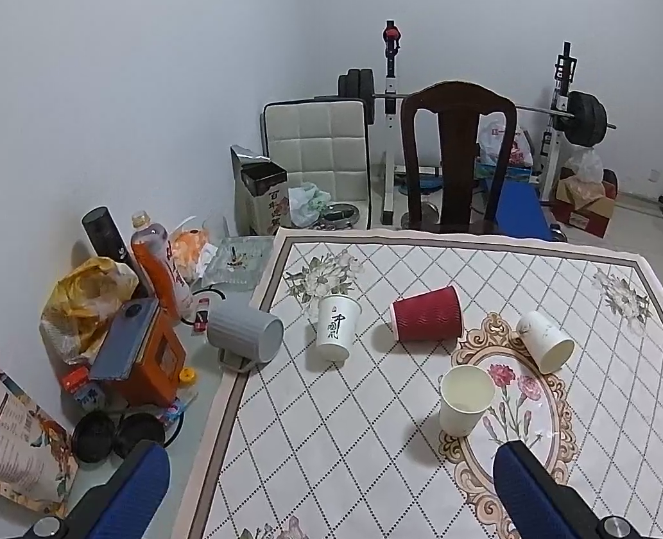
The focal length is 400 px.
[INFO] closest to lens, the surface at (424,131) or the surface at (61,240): The surface at (61,240)
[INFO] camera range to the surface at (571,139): 75.3 inches
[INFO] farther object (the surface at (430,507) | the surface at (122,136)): The surface at (122,136)
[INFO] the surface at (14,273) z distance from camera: 17.7 inches
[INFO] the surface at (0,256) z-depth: 16.6 inches
